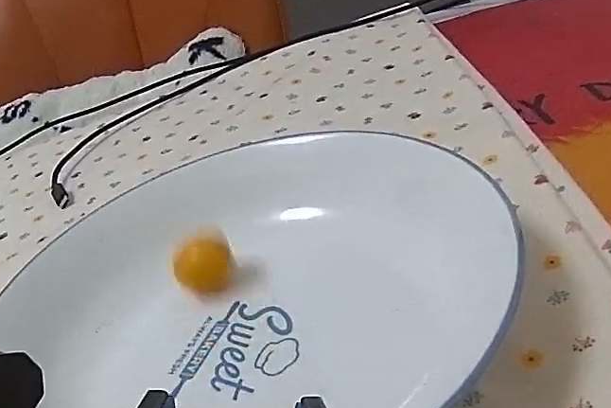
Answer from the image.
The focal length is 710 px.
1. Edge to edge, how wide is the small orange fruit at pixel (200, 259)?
2.6 centimetres
